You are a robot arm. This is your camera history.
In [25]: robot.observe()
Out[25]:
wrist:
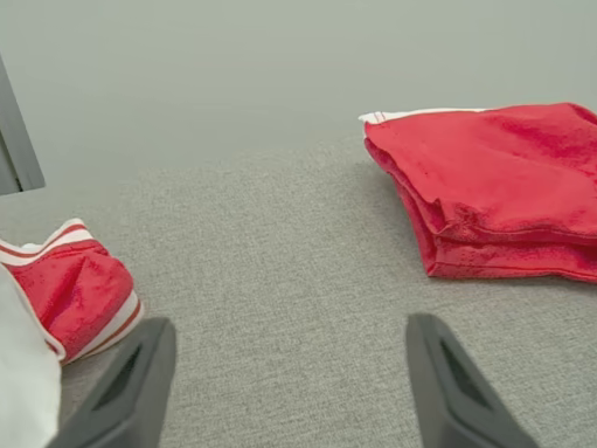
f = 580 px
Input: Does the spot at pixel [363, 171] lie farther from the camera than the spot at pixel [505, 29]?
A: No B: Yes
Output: A: No
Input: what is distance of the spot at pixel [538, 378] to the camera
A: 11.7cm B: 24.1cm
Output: B: 24.1cm
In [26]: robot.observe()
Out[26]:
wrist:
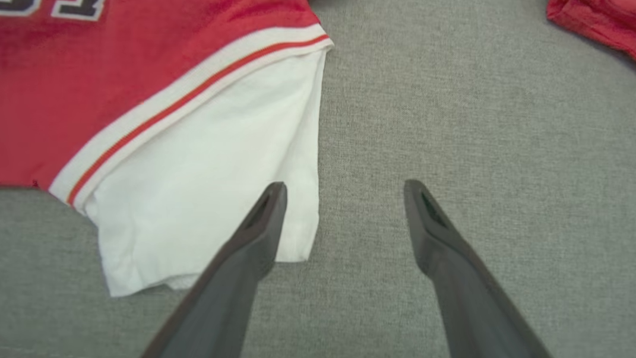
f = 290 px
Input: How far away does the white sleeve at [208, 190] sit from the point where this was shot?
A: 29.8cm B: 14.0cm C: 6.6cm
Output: B: 14.0cm
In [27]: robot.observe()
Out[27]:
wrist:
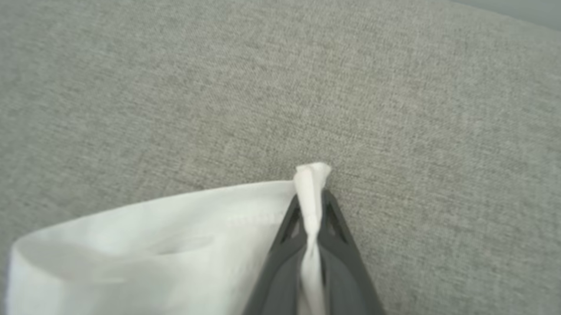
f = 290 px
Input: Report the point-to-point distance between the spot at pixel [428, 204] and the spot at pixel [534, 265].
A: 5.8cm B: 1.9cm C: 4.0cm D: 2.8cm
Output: C: 4.0cm
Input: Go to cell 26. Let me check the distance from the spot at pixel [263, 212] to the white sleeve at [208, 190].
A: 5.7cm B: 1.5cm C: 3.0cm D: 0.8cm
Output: A: 5.7cm
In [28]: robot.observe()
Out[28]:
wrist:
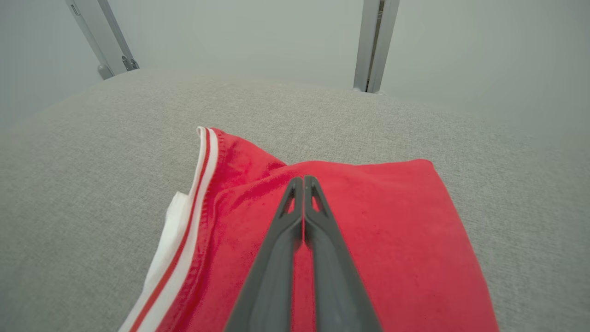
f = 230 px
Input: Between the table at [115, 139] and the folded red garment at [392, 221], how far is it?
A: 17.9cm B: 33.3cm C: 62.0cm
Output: B: 33.3cm
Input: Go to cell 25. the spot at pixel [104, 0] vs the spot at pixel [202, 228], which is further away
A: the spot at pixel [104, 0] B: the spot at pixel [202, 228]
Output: A: the spot at pixel [104, 0]
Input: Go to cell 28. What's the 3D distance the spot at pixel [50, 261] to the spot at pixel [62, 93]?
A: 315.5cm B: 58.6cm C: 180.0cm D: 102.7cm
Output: D: 102.7cm
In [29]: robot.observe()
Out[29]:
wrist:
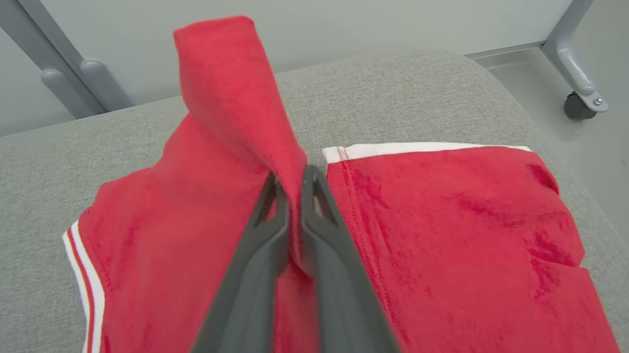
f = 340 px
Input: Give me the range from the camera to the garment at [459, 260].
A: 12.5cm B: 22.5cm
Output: B: 22.5cm
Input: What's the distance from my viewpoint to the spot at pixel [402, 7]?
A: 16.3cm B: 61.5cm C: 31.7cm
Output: B: 61.5cm
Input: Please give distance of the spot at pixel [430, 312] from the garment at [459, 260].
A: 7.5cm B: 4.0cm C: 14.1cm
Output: B: 4.0cm
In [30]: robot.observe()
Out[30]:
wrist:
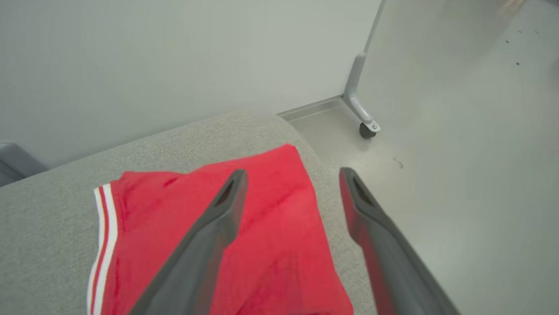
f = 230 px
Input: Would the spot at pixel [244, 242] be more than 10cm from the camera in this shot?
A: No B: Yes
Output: B: Yes
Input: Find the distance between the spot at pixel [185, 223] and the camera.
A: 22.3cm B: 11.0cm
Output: A: 22.3cm
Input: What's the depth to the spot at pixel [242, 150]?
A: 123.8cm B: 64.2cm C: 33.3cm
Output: C: 33.3cm
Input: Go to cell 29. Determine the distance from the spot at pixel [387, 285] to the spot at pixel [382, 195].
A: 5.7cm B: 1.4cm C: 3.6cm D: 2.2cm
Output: A: 5.7cm
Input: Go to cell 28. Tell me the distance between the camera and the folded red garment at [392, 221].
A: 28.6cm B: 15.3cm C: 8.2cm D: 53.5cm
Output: B: 15.3cm
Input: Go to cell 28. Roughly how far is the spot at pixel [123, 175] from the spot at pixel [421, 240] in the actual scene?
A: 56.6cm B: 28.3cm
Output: B: 28.3cm
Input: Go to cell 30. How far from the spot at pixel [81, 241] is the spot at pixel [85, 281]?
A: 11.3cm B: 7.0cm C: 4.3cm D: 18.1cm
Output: C: 4.3cm
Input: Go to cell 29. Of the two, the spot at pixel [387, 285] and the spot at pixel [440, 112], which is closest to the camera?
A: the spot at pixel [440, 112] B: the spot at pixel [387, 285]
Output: B: the spot at pixel [387, 285]
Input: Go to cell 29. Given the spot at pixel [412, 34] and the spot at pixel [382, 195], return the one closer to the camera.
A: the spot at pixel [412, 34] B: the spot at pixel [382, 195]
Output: B: the spot at pixel [382, 195]
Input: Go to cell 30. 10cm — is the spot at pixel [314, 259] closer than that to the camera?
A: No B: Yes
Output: A: No
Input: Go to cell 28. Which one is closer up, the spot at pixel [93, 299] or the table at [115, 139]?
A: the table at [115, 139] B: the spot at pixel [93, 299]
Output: B: the spot at pixel [93, 299]
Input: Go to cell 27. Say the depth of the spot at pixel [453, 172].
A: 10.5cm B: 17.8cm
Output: A: 10.5cm
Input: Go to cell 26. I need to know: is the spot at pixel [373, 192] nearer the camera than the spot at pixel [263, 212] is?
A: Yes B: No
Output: B: No
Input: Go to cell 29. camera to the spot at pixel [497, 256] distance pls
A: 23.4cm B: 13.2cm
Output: A: 23.4cm
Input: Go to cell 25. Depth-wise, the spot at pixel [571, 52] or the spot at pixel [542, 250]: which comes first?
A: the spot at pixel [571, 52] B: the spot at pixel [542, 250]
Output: B: the spot at pixel [542, 250]
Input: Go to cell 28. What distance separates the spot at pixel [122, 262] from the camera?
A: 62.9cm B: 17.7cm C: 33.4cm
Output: B: 17.7cm
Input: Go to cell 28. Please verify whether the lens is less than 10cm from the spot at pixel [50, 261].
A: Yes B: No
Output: B: No
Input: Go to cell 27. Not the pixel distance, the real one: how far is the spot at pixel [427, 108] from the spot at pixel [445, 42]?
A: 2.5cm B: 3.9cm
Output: B: 3.9cm
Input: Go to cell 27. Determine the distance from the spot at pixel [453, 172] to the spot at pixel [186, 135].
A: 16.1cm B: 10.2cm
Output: B: 10.2cm
